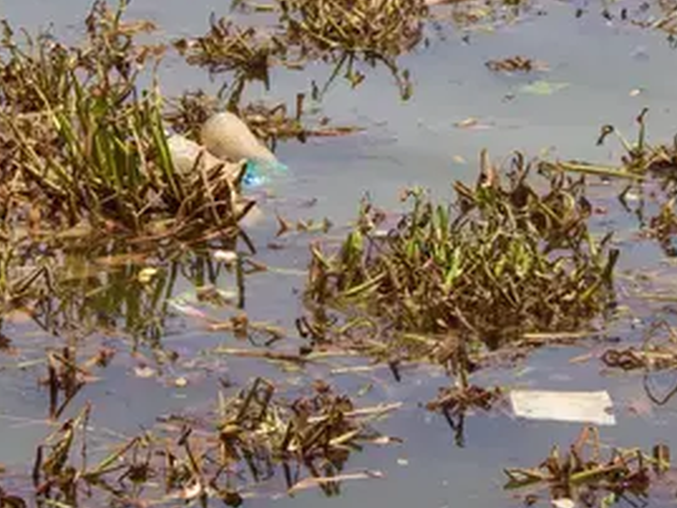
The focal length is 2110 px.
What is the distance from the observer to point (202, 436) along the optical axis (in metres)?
5.55

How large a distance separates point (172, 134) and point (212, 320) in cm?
129

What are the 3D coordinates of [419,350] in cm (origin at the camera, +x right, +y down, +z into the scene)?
(23, 27, 602)

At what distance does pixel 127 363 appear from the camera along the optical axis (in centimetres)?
598

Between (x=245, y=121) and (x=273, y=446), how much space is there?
2324 mm

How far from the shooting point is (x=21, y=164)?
263 inches

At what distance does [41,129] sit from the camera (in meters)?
6.99

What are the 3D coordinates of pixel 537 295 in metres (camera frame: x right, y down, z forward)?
(0.57, 0.12, 6.13)

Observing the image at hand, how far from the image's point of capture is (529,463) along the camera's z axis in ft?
18.3

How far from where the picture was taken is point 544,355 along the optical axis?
604 centimetres

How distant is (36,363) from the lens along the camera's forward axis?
19.5ft

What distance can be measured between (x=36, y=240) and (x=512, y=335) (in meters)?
1.55

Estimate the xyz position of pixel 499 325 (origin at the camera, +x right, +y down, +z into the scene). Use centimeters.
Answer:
(46, 20, 609)

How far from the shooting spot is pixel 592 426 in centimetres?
556

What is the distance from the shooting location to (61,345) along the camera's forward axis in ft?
19.8

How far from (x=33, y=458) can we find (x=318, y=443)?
733 mm

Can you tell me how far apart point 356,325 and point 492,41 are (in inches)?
110
